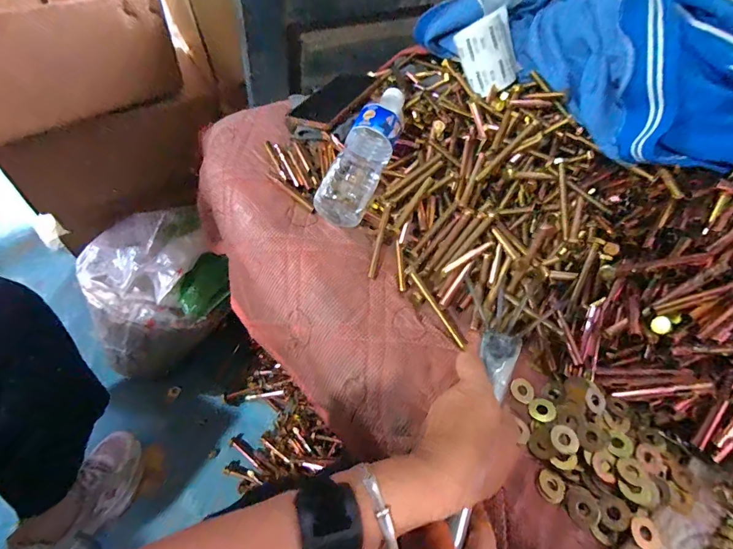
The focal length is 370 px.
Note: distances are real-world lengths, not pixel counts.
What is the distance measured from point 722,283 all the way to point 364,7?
68.2 cm

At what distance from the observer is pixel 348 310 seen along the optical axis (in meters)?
0.409

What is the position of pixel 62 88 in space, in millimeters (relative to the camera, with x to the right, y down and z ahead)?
(-468, -286, 576)

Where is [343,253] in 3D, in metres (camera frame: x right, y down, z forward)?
(-0.027, -0.024, 0.447)

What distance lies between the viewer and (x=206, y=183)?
531 mm

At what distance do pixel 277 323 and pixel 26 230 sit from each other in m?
0.932

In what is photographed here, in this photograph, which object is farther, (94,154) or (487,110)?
(94,154)

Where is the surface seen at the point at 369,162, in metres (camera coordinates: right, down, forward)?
(0.004, -0.149, 0.497)

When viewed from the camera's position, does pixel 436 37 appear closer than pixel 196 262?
Yes

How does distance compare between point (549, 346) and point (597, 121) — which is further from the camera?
point (597, 121)

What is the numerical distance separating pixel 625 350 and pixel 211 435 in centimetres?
74.9

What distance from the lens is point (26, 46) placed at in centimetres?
51.7

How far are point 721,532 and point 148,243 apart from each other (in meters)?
0.901

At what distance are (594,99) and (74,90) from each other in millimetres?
752

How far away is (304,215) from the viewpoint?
1.547ft

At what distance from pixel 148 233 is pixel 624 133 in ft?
2.672

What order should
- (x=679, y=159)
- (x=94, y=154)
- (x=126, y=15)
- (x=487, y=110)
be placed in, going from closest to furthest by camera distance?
1. (x=679, y=159)
2. (x=487, y=110)
3. (x=126, y=15)
4. (x=94, y=154)

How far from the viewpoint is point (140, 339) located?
727 mm

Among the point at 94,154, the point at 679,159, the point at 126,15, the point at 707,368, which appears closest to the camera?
the point at 707,368

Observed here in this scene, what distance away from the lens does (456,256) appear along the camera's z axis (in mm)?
451

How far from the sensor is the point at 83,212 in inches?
29.10

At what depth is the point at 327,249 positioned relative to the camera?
445 mm

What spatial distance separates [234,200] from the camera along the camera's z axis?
1.582 feet
